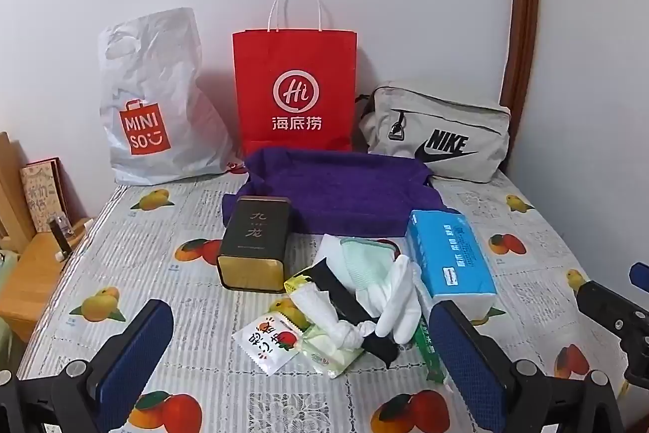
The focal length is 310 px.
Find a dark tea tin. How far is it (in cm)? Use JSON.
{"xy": [255, 243], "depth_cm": 35.5}
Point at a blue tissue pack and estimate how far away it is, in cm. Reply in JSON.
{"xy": [452, 258], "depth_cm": 34.1}
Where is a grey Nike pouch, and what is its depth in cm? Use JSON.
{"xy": [439, 133], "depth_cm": 57.4}
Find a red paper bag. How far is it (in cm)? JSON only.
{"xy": [295, 88], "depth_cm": 54.2}
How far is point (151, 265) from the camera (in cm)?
40.1
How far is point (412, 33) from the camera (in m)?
0.60
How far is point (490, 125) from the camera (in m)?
0.57
